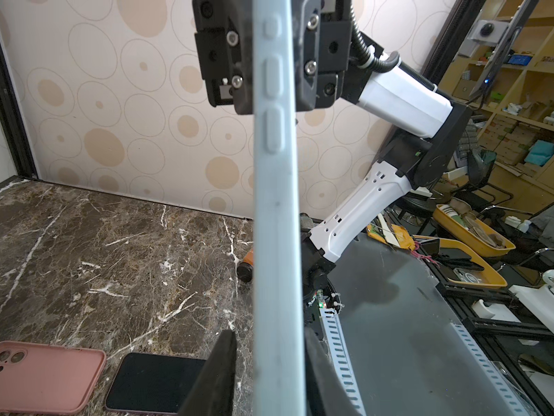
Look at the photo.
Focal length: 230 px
If the pink phone case at x=46, y=382 were dragged vertically to the bottom of the photo, would the bottom-right quarter contain it?
Answer: No.
Which way should the camera turn, left or right, for the pink phone case at x=46, y=382 to still be visible after whatever is at the centre of the current view has left the frame?
Answer: Left.
